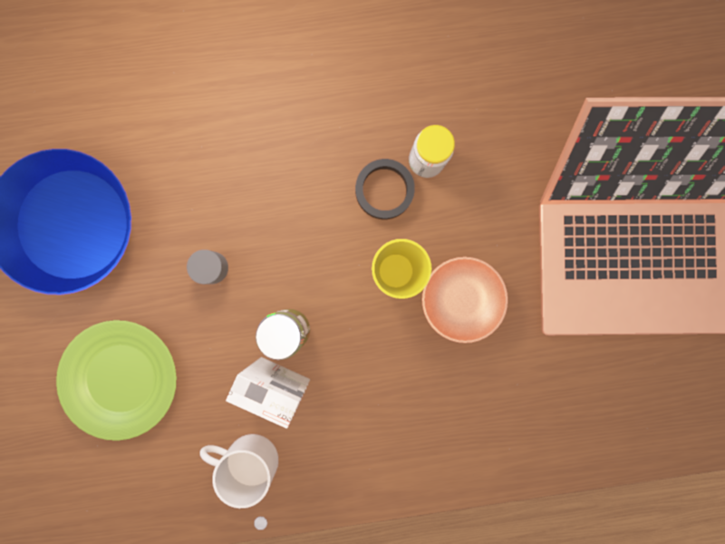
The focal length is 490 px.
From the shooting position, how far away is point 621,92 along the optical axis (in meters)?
0.86

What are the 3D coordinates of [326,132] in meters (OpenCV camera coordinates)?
(-0.063, -0.243, 0.854)

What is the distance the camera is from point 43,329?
0.84 metres

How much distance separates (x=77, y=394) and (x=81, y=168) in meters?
0.39

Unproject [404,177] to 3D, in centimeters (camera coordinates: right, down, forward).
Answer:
(7.2, -16.1, 82.9)

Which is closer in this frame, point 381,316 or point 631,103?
point 631,103

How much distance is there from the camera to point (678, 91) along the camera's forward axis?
0.86 meters

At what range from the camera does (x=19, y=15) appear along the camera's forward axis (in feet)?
2.80

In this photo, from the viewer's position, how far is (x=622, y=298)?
840 mm

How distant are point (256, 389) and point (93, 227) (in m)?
0.43

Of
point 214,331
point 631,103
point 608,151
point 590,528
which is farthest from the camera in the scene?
point 590,528

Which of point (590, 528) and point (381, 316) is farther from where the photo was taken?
point (590, 528)

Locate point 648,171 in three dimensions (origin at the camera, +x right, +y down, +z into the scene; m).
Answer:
(0.458, -0.160, 0.782)

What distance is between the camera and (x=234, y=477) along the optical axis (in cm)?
83.0

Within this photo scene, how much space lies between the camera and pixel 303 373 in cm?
84.1

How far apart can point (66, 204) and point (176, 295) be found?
0.24m

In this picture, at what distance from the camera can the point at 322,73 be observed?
85.7 cm

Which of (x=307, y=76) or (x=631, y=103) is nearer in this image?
(x=631, y=103)

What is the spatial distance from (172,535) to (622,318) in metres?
0.85

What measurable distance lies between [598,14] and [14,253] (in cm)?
109.2

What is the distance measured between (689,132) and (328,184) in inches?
21.98

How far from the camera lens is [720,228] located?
2.773ft

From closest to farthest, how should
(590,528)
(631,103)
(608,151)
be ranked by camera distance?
1. (631,103)
2. (608,151)
3. (590,528)
